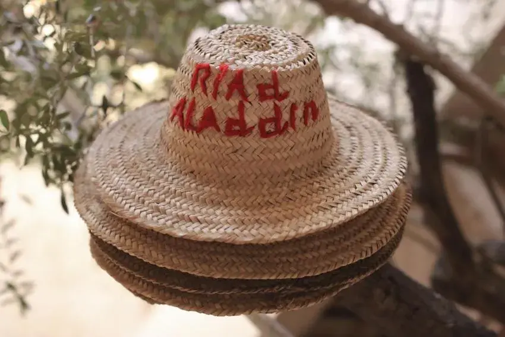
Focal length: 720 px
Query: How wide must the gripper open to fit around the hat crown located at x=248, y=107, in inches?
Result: 7.2 in
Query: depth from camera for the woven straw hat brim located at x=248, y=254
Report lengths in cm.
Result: 80.4 cm
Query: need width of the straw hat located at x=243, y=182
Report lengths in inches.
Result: 14.8 in
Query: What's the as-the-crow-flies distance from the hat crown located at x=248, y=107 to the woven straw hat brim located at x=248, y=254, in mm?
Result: 164 mm
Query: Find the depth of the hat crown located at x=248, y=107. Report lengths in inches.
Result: 31.6 in
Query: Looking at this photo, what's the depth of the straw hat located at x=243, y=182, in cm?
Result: 82.4 cm
